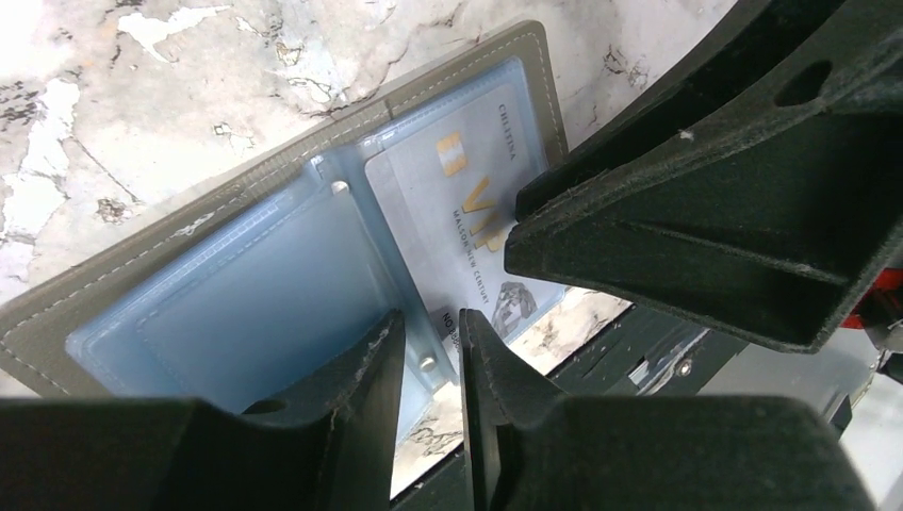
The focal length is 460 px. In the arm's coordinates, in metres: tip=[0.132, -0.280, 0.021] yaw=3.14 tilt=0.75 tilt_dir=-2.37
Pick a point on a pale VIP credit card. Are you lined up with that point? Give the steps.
Pale VIP credit card: pixel (446, 178)
Spot straight below the gripper: (433, 318)
Gap right in the image ≈ 0.007 m
Gap up in the image ≈ 0.045 m
Image right, in the arm's axes = (cos(yaw), sin(yaw)) = (cos(3.14), sin(3.14)) = (-1.000, 0.002)
Image up, in the arm's axes = (-sin(yaw), cos(yaw)) = (-0.002, -1.000)
Move = gap right * image right + gap up * image up = 0.007 * (-1.000, 0.002) + 0.045 * (-0.002, -1.000) = (-0.007, -0.045) m
Target = tip + move = (0.132, -0.280) + (-0.007, -0.045) = (0.125, -0.325) m
Distance to move = sqrt((-0.007)^2 + (-0.045)^2) = 0.046 m
Lined up (within 0.02 m)? 0.046 >= 0.02, so no
